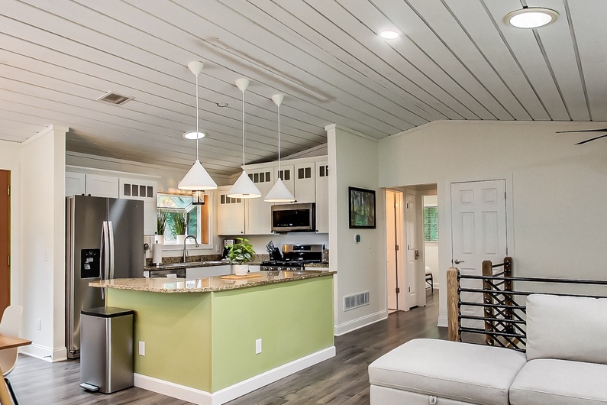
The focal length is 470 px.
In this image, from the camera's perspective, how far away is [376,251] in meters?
7.03

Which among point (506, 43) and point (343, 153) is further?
point (343, 153)

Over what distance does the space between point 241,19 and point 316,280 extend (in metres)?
2.68

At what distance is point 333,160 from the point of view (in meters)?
6.08

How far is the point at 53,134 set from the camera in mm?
4977

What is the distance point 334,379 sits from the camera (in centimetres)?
420

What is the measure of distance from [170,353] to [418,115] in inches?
160

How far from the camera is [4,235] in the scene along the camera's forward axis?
206 inches

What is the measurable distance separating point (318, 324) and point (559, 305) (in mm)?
2453

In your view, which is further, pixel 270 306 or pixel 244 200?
pixel 244 200

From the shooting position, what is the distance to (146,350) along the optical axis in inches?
159

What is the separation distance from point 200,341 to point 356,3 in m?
2.67

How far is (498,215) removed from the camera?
6.14 meters

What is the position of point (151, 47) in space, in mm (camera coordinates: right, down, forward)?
(-1138, -1136, 3582)

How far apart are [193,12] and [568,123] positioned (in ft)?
15.3

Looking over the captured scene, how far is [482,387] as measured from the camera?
264 centimetres

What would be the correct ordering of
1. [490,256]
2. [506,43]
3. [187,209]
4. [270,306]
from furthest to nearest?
[187,209]
[490,256]
[270,306]
[506,43]

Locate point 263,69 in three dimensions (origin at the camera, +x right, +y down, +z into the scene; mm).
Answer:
(-346, -1116, 4123)

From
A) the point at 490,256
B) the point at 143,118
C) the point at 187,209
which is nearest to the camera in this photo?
the point at 143,118

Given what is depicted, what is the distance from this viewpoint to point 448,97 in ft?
16.9

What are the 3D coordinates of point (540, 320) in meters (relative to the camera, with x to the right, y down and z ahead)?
(1.54, 0.78, 3.07)

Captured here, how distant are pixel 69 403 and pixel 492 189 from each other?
5.31 meters
